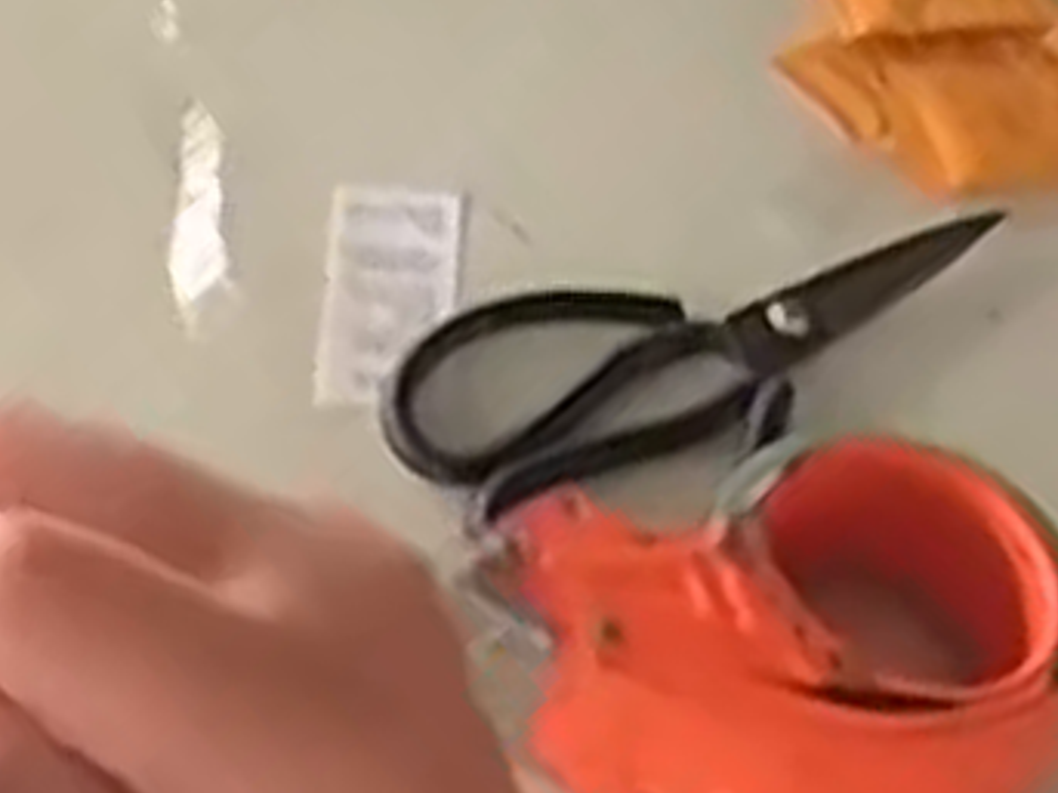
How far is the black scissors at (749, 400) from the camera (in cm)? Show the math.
Edges: (381, 400), (1004, 216)
True size across the view ≈ 19.7 cm
Size in the image = √((1004 − 381)² + (400 − 216)²) = 650 px
Focal length ≈ 2360 px
Distance = focal length × true size / size in the image = 2360 × 19.7 / 650 = 71.5 cm
